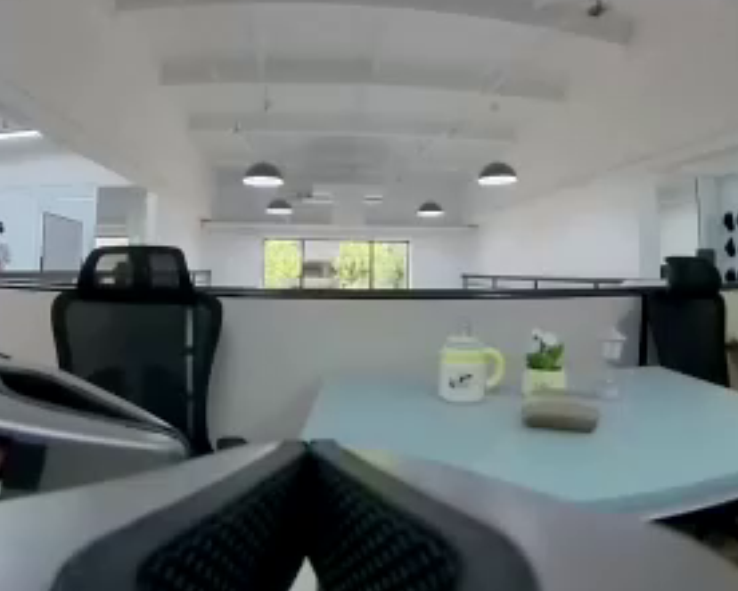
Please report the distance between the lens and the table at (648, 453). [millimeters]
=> The depth is 692mm.
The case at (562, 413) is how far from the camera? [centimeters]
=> That's 81.9cm.
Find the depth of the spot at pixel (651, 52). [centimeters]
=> I'd estimate 344.1cm.
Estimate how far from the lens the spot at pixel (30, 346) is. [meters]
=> It's about 1.134m away.
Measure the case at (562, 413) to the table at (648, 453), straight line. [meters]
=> I'd say 0.188m.
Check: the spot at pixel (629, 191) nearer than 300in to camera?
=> Yes.
